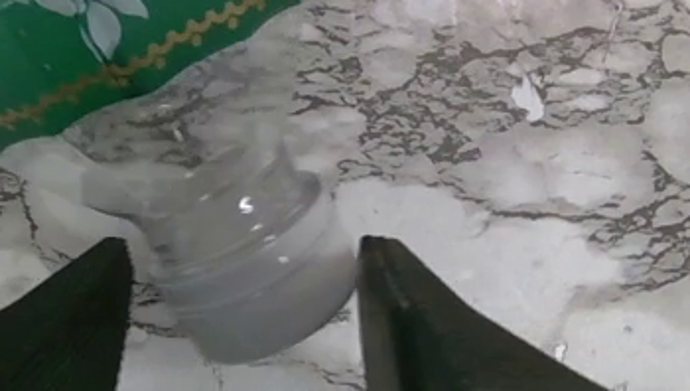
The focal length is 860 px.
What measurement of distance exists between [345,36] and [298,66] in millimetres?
11

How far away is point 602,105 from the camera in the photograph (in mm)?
180

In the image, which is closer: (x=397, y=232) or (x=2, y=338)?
(x=2, y=338)

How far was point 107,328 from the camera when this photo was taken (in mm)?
127

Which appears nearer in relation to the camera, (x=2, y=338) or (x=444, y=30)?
(x=2, y=338)

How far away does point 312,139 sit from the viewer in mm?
169

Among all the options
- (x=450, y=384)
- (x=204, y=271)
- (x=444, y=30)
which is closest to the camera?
(x=450, y=384)

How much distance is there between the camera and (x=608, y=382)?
19.5cm

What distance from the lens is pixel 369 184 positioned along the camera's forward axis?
0.173 m

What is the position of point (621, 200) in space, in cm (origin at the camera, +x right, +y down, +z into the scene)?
(5.8, 0.1, 18.6)

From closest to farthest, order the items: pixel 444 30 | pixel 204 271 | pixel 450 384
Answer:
pixel 450 384 → pixel 204 271 → pixel 444 30

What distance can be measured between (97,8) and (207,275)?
5.6 centimetres

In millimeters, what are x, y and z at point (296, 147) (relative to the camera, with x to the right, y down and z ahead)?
(-10, -10, 168)

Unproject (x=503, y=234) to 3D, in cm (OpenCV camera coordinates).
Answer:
(3.3, 0.8, 18.2)

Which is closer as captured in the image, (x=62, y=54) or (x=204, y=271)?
(x=62, y=54)

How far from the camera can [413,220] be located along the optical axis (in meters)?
0.177

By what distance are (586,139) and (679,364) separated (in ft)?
0.189

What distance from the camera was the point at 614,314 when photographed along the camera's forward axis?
192 millimetres

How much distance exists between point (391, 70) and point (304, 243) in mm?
44

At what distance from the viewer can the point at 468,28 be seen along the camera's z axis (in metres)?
0.170

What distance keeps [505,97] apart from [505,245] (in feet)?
0.102

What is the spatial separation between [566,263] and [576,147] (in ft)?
0.082

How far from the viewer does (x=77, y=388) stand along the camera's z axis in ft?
0.354
